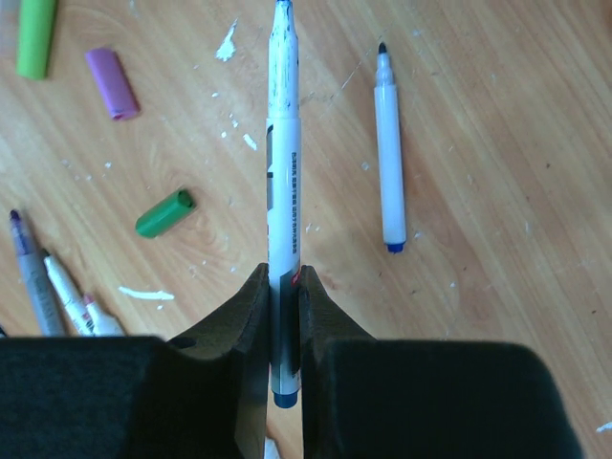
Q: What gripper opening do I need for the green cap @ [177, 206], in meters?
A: Best guess: 0.012 m.
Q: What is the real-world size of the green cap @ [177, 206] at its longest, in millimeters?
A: Best guess, 32 mm.
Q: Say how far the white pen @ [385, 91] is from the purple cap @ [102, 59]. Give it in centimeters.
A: About 12.8 cm, straight-line.
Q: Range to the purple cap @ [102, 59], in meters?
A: Maybe 0.168 m.
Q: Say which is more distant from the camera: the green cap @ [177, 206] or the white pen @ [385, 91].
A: The farther one is the green cap.
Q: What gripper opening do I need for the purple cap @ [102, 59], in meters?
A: Something like 0.013 m.
